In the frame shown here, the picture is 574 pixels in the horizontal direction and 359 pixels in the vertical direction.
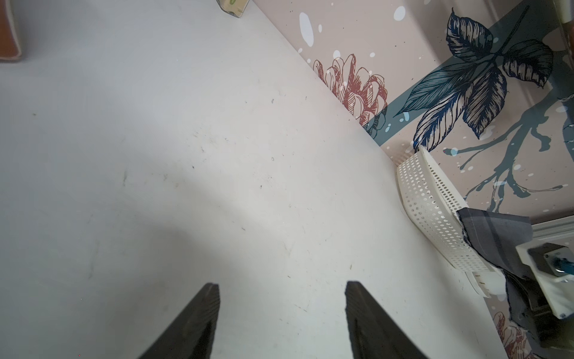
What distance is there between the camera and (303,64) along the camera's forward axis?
0.488 meters

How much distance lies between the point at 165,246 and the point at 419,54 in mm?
599

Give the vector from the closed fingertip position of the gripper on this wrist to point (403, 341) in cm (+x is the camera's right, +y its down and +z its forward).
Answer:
(3.6, -0.3, -3.4)

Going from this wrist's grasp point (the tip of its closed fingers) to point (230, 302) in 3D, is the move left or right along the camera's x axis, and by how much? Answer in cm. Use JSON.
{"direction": "left", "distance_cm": 4.0}

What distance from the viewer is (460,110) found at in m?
0.526

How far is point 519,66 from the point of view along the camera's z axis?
0.445 meters

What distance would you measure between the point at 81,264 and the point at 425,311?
0.460 m

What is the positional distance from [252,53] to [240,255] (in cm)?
31.4

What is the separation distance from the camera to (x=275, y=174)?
0.246 metres

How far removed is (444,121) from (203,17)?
622mm

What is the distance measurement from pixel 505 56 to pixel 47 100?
0.739 m

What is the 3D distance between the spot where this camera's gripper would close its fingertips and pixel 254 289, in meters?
0.085

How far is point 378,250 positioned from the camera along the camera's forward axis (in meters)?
0.329

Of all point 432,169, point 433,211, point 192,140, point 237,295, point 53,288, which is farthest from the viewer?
point 432,169

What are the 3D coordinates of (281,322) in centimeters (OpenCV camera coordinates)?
(-0.2, 11.6, 17.0)

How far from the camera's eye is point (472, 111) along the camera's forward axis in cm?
52.2

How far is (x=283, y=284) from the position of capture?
187mm

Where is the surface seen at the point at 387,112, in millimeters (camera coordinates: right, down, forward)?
(288, -164, 561)

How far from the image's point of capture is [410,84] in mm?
508

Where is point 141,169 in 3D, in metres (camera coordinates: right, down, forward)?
(-0.107, -0.004, 0.151)

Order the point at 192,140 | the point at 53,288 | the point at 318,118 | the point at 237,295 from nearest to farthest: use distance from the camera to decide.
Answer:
the point at 53,288, the point at 237,295, the point at 192,140, the point at 318,118

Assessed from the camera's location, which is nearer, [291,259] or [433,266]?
[291,259]

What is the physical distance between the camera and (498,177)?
0.625 metres

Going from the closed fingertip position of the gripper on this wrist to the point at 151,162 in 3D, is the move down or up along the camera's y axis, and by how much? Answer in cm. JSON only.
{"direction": "up", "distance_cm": 6.0}

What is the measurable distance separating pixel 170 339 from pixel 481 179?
886 millimetres

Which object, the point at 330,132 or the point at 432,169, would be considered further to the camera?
the point at 432,169

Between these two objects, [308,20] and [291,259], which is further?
[308,20]
